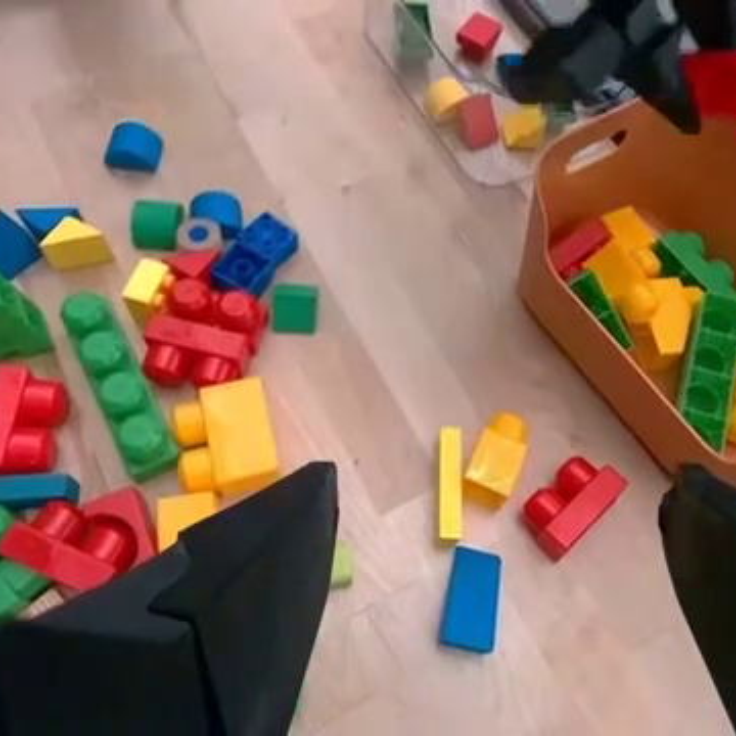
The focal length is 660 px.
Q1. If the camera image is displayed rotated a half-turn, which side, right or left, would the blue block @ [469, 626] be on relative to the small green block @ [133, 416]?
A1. Left.

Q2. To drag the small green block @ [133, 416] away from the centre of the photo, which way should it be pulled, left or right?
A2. Left.

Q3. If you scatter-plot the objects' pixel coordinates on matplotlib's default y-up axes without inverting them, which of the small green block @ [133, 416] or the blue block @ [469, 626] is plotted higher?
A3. The blue block.

